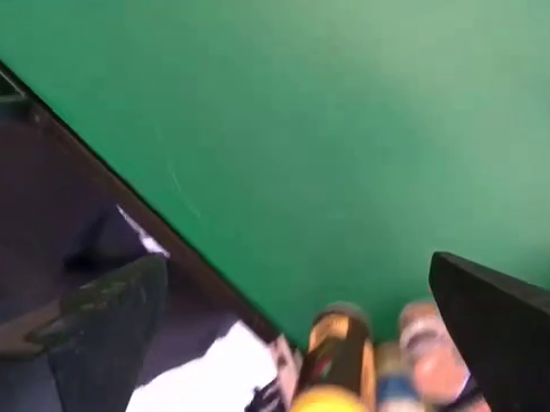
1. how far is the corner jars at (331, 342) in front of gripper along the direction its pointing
The corner jars at (331, 342) is 10.3cm ahead.
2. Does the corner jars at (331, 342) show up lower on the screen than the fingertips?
Yes.
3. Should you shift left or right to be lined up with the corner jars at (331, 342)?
Right, no doubt.
